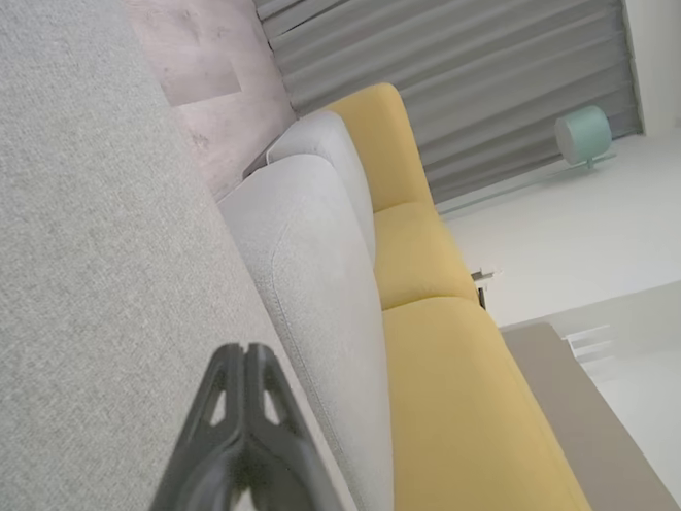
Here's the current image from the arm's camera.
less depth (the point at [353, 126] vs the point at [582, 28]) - The point at [353, 126].
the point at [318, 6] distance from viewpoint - 11 feet.
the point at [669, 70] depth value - 11 feet.
